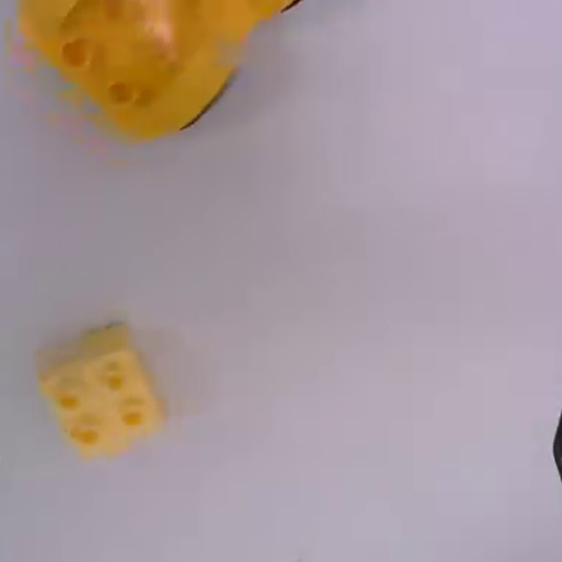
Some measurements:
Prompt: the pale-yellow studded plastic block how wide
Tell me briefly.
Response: Best guess: 34 millimeters.

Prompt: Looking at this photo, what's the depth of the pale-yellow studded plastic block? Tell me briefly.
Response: Somewhere near 198 millimeters.

